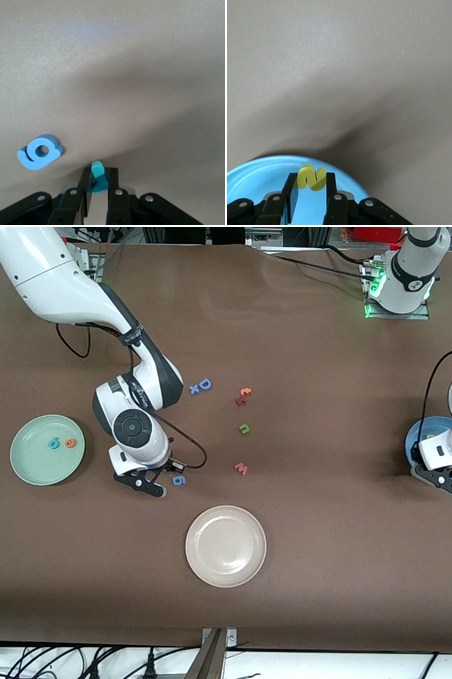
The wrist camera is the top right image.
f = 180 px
the yellow letter at pixel x=311, y=177 width: 2.4 centimeters
closer: the blue plate at pixel x=241, y=187 or the yellow letter at pixel x=311, y=177: The yellow letter
